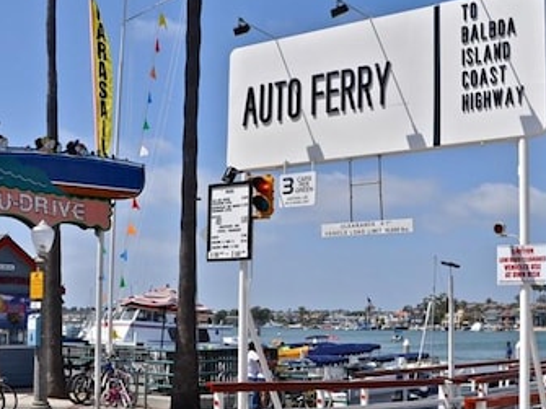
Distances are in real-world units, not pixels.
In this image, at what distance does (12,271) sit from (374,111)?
46.5 feet

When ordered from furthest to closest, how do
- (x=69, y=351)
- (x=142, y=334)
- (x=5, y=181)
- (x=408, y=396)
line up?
(x=142, y=334) → (x=69, y=351) → (x=408, y=396) → (x=5, y=181)

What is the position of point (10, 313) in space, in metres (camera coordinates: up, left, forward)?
(-2.79, 6.64, 25.57)

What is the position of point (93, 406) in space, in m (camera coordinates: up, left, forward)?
(-4.10, 3.62, 20.17)

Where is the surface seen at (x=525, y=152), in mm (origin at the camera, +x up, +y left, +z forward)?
(663, -3185, 12174)

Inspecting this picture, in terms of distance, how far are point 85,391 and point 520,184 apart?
12.3 meters

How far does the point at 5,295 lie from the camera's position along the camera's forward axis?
83.3 feet

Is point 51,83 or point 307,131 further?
point 51,83

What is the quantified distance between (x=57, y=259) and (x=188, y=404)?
5828mm

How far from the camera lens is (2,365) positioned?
2438 centimetres

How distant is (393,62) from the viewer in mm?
14084

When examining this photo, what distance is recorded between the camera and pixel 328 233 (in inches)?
568

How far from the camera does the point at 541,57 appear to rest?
40.2 ft

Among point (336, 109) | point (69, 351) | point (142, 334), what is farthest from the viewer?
point (142, 334)

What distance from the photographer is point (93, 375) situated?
69.1 feet

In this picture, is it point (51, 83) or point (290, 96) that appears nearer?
point (290, 96)

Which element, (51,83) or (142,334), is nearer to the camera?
(51,83)

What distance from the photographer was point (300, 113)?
50.0 ft

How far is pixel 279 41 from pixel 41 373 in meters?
6.69

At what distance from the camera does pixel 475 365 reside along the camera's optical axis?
2432cm

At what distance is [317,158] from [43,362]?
5.87 m

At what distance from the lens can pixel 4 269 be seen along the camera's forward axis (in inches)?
997

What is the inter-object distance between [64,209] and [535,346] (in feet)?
31.9
